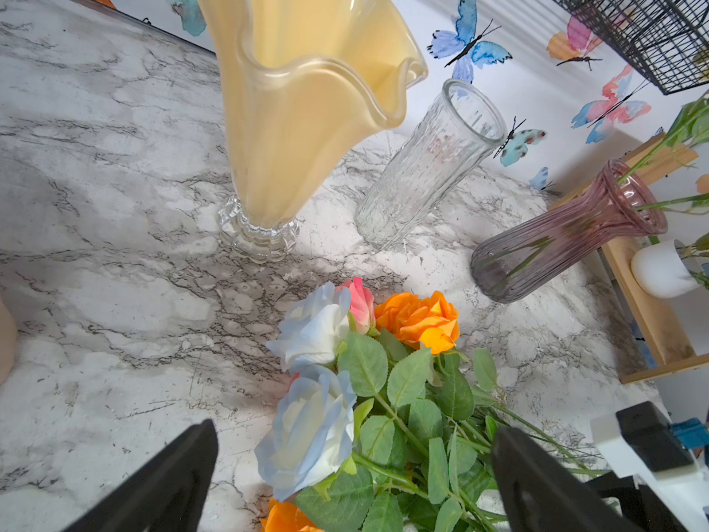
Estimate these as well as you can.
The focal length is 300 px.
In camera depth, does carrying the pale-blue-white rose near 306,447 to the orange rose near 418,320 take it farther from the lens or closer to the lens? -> farther
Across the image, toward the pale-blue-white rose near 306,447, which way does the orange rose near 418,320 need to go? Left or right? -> left
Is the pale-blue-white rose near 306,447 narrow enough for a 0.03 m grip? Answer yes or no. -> no
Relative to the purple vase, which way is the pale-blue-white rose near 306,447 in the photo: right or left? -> left
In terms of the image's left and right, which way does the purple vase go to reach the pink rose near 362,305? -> left
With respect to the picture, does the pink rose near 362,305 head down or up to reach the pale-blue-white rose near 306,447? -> down
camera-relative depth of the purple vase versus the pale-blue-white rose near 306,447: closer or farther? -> farther
